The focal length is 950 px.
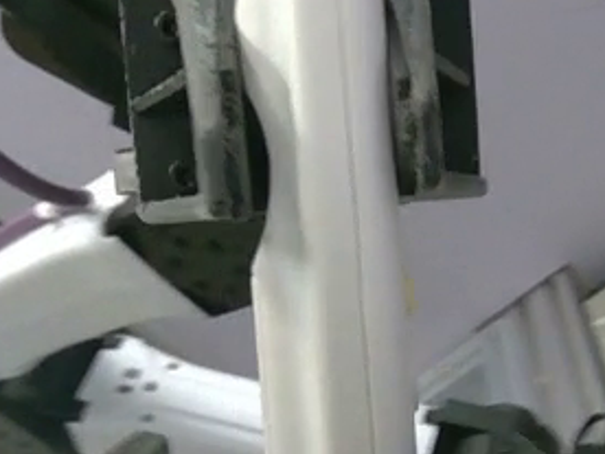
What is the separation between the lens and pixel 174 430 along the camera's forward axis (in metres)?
0.493

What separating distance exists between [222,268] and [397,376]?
0.226 meters

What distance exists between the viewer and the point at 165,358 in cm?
52.6

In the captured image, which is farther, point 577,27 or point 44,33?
point 577,27

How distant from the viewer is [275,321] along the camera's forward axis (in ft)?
0.458

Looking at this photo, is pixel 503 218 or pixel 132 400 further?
pixel 503 218

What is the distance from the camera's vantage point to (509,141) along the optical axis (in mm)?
716

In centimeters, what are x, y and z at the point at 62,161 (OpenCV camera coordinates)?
(-18.1, -4.8, 74.4)

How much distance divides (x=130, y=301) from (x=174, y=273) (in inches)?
1.56

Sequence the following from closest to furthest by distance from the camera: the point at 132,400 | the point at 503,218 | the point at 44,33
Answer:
the point at 44,33
the point at 132,400
the point at 503,218

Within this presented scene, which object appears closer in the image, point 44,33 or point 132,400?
point 44,33

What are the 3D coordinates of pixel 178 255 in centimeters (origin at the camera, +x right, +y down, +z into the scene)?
(-4.6, 1.1, 36.1)

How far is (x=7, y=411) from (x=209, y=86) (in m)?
0.396

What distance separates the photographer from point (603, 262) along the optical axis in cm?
76.2

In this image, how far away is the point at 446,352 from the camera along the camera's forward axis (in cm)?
82.4

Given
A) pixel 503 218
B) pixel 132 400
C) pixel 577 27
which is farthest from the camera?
pixel 503 218

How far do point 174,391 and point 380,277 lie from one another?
1.284 feet

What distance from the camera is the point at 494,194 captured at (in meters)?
0.740

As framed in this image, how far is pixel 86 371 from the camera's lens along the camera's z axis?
1.700 ft

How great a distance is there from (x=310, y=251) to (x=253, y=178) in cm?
1.7

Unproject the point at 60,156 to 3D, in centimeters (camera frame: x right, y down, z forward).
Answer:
(-18.1, -5.1, 74.1)

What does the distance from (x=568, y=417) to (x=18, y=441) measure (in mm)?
368

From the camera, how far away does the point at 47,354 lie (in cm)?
46.3
